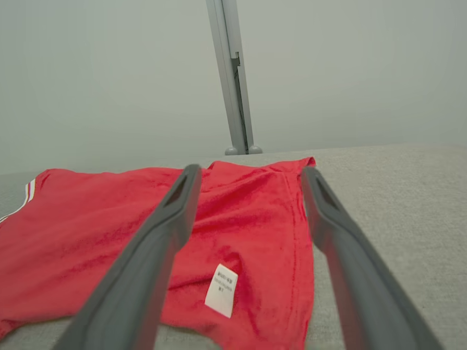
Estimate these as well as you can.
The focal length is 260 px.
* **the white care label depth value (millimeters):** 191
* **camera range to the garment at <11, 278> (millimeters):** 231
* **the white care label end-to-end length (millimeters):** 31
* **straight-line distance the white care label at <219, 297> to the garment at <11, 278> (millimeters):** 209
